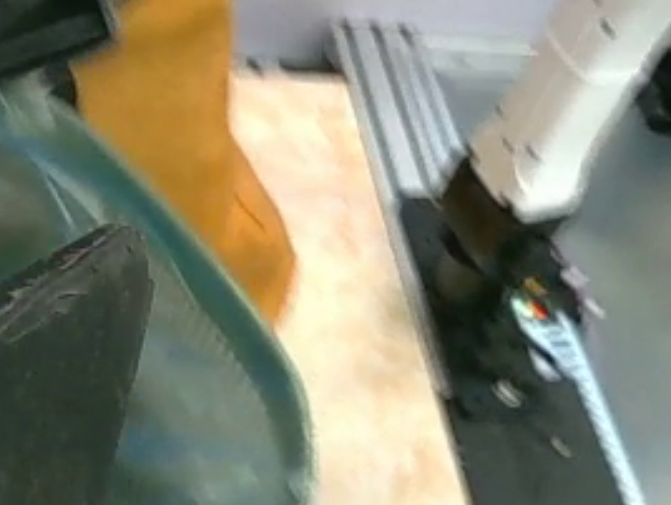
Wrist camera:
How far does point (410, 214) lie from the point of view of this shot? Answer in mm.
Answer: 786 mm
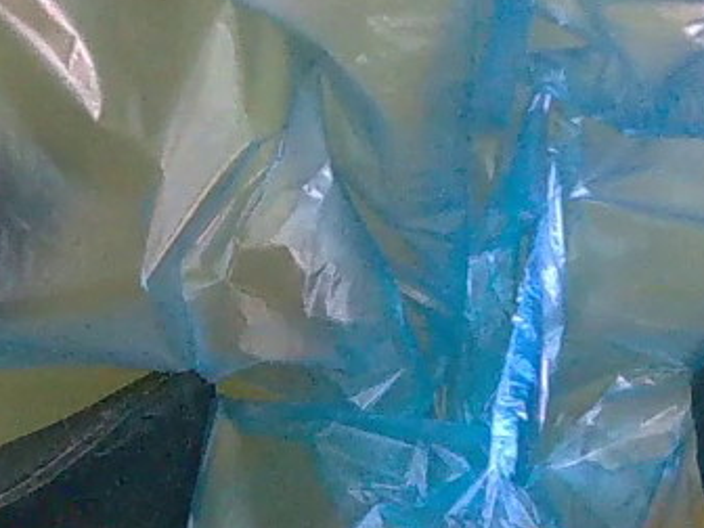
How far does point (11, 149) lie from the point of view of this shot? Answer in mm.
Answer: 162 mm
